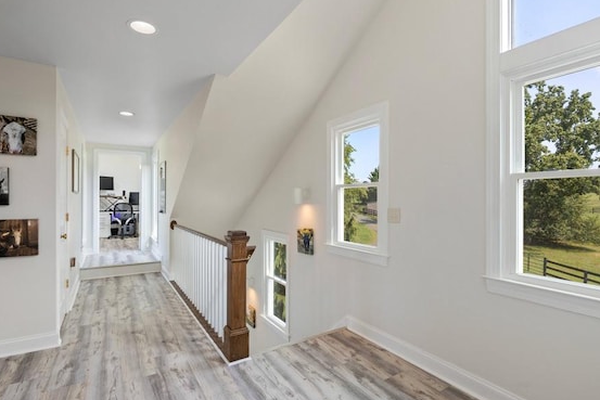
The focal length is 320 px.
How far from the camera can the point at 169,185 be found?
17.1ft

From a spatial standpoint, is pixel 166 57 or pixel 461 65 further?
pixel 166 57

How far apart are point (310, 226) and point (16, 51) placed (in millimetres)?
2985

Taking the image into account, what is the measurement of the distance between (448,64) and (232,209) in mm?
3879

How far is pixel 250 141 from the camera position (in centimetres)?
397

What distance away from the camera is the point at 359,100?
301cm

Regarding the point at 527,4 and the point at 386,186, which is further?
the point at 386,186

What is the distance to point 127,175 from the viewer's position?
11.7 meters

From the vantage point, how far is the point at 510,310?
6.02 ft

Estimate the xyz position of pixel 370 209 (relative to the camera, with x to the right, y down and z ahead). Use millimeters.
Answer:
(681, 94, 3057)

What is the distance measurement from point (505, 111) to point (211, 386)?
8.40 ft

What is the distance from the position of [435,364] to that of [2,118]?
3883 millimetres

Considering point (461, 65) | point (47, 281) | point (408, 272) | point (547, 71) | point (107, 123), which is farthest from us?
point (107, 123)

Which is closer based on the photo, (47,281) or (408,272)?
(408,272)

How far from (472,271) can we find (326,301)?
181 cm

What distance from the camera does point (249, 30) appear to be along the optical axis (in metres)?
2.38

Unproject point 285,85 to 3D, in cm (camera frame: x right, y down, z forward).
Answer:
(-14, -117, 332)

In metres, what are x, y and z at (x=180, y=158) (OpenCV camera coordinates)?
(-1.57, -0.55, 4.39)

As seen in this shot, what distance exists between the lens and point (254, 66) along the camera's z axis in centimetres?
305

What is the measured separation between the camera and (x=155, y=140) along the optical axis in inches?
252

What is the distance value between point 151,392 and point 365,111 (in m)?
2.69

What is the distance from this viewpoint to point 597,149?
1.60 meters

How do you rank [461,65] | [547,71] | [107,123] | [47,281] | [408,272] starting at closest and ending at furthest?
[547,71], [461,65], [408,272], [47,281], [107,123]
